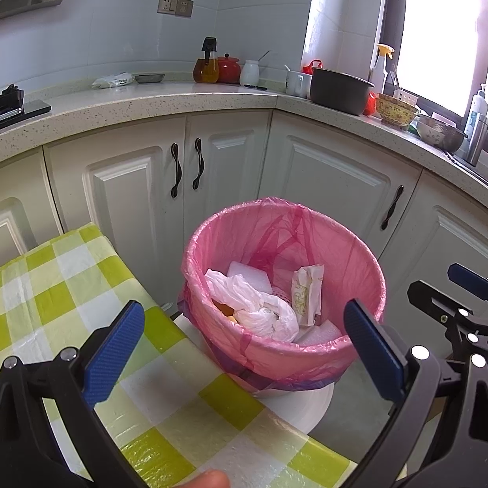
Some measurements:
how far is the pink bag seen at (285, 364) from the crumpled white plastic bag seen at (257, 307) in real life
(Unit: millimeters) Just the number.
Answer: 116
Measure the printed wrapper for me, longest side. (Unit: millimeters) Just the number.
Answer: 95
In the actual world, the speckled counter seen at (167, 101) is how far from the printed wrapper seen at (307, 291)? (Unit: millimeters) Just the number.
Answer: 397
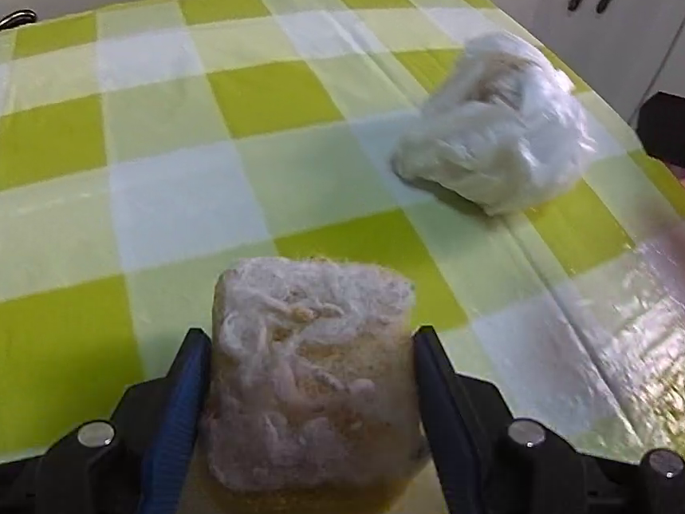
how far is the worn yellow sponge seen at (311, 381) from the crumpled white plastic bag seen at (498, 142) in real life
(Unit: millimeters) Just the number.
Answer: 112
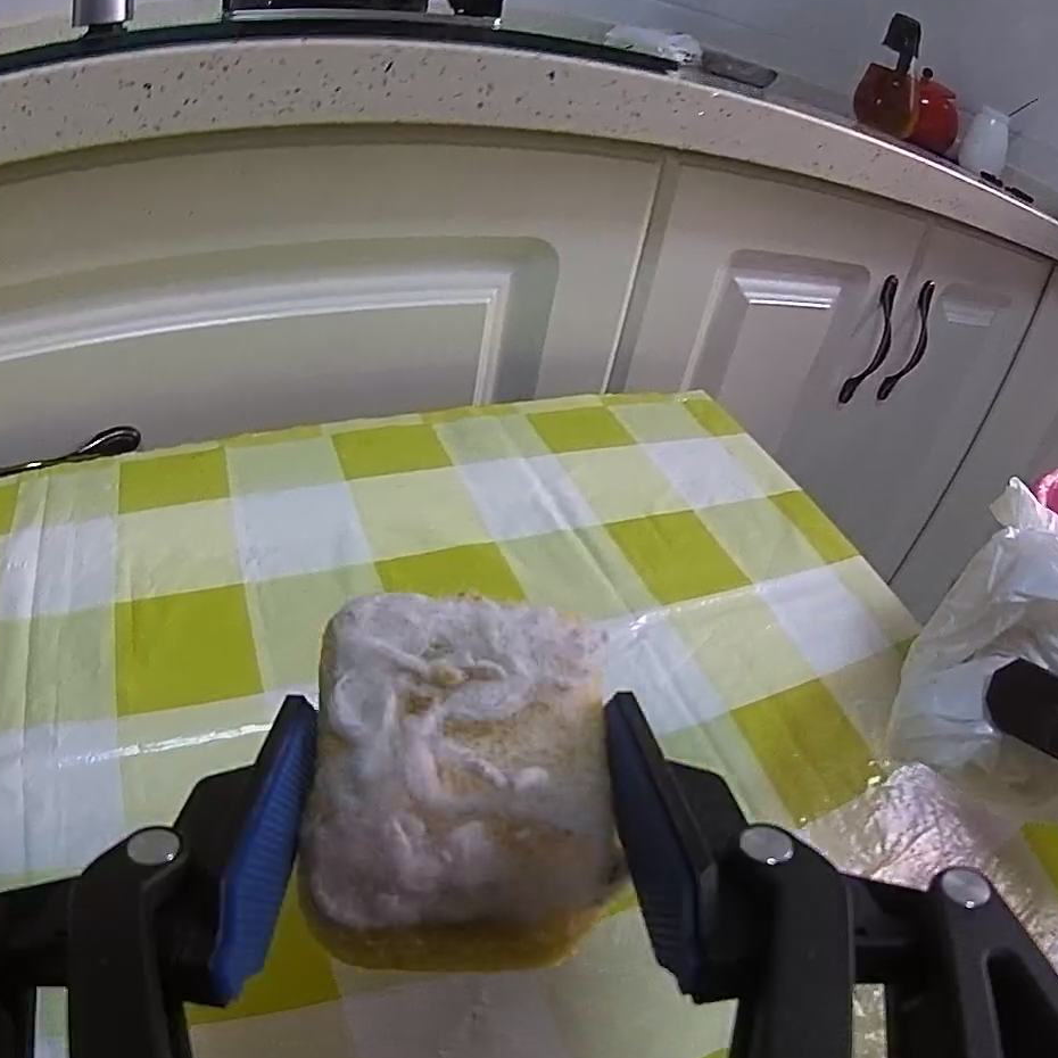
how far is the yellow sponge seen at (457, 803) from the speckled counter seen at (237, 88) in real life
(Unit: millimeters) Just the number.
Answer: 282
